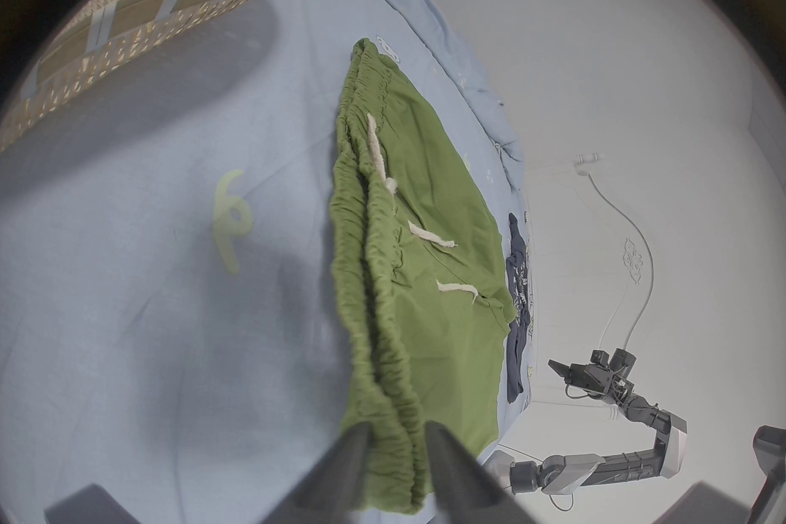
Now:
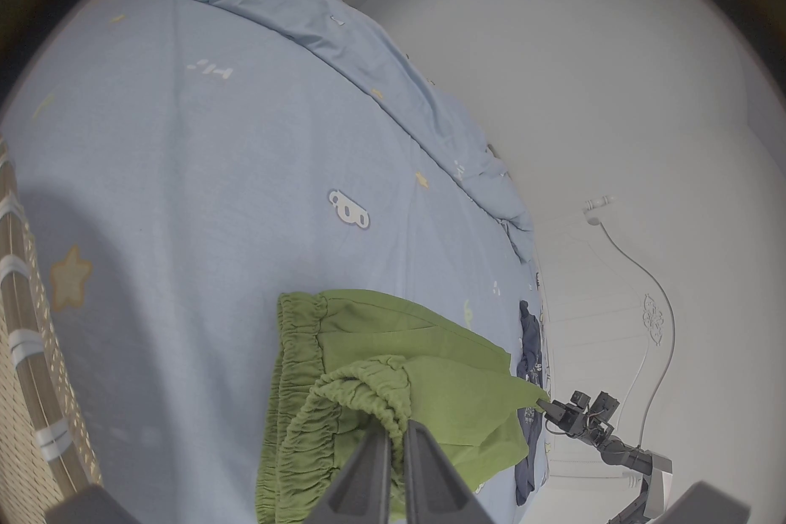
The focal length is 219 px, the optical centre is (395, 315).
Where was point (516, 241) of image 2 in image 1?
[507, 167]
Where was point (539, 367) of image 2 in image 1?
[525, 280]
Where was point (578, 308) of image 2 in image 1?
[561, 244]
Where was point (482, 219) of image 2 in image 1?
[478, 127]
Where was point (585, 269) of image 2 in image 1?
[571, 211]
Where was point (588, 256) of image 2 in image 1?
[574, 201]
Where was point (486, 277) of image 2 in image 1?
[480, 161]
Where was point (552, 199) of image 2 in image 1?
[545, 151]
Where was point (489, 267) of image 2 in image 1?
[483, 159]
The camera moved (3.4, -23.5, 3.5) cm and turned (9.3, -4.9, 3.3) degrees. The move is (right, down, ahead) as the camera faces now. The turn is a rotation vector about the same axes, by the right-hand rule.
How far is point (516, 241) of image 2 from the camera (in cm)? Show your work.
In image 1: (507, 167)
Lens distortion: too large to triangulate
Estimated depth ≈ 75.1 cm
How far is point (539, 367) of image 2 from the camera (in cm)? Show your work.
In image 1: (525, 280)
Lens distortion: too large to triangulate
Estimated depth ≈ 71.7 cm
